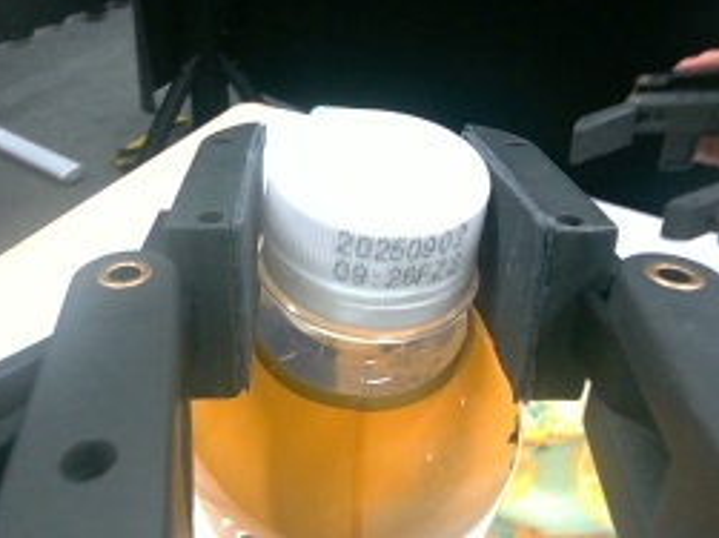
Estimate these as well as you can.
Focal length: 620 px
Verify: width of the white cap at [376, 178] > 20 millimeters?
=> Yes
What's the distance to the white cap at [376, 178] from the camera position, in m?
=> 0.091 meters
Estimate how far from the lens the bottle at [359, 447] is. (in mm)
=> 94 millimeters
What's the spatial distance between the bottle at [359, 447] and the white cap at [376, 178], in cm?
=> 4.1 centimeters
